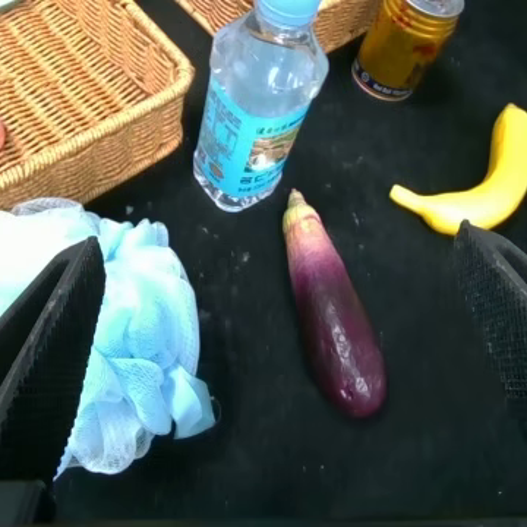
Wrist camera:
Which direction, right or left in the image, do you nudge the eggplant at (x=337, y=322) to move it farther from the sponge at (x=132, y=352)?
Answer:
right
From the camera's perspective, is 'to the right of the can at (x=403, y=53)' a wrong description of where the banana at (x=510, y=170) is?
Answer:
no
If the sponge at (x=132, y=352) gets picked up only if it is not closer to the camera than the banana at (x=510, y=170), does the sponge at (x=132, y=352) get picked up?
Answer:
no
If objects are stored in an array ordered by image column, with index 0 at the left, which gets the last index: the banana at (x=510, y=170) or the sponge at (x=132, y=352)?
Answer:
the banana
